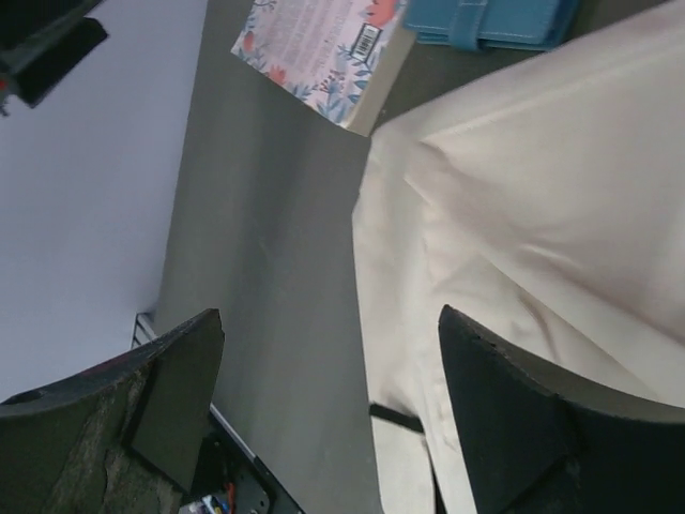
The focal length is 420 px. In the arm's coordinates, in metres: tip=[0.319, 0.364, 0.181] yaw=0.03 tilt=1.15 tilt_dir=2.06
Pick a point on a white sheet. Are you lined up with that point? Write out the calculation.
White sheet: pixel (521, 203)
Where the gripper would land if it went straight down: (492, 309)
Error right in the picture ≈ 0.021 m
Error up in the picture ≈ 0.057 m
Picture right, in the arm's axes = (cos(yaw), sin(yaw)) = (cos(0.03), sin(0.03)) = (1.000, 0.030)
Picture up, in the arm's axes = (-sin(yaw), cos(yaw)) = (-0.030, 1.000)
Move = error right × picture right + error up × picture up = 0.021 × (1.000, 0.030) + 0.057 × (-0.030, 1.000) = (0.019, 0.058) m
Target = tip + move = (0.319, 0.364) + (0.019, 0.058) = (0.338, 0.422) m
Length of the move = √(0.019² + 0.058²) = 0.061 m
Lined up (within 0.02 m)? 0.061 ≥ 0.02, so no
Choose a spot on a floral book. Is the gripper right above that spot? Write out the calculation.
Floral book: pixel (334, 53)
Where the gripper would land if it went straight down: (492, 309)
Error right in the picture ≈ -0.126 m
Error up in the picture ≈ 0.206 m
Picture right, in the arm's axes = (cos(yaw), sin(yaw)) = (cos(0.03), sin(0.03)) = (1.000, 0.030)
Picture up, in the arm's axes = (-sin(yaw), cos(yaw)) = (-0.030, 1.000)
Move = error right × picture right + error up × picture up = -0.126 × (1.000, 0.030) + 0.206 × (-0.030, 1.000) = (-0.132, 0.202) m
Target = tip + move = (0.319, 0.364) + (-0.132, 0.202) = (0.187, 0.566) m
Length of the move = √((-0.132)² + 0.202²) = 0.241 m
Lined up (within 0.02 m)? 0.241 ≥ 0.02, so no
